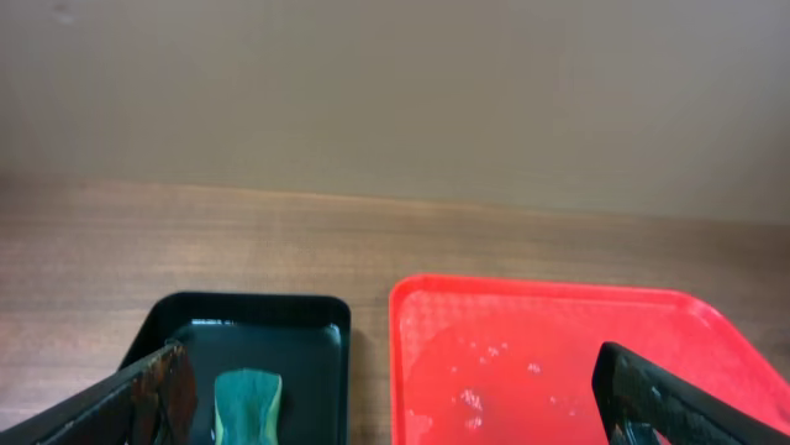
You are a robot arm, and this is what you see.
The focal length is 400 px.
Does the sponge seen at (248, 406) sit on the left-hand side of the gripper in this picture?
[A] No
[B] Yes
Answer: B
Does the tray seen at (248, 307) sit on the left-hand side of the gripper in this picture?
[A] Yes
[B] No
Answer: A
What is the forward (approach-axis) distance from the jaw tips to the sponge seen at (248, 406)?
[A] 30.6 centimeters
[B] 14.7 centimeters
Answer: B
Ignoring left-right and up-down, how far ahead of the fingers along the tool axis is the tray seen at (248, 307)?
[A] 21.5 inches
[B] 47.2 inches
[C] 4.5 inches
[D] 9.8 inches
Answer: D
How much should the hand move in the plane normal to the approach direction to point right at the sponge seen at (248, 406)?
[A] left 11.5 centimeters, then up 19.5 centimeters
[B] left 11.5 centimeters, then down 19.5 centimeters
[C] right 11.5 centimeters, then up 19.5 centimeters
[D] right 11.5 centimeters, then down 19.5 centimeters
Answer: B
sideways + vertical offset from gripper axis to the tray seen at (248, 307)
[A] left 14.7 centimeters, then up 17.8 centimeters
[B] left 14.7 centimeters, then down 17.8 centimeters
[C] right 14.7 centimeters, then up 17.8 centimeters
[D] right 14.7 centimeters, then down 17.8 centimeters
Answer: B
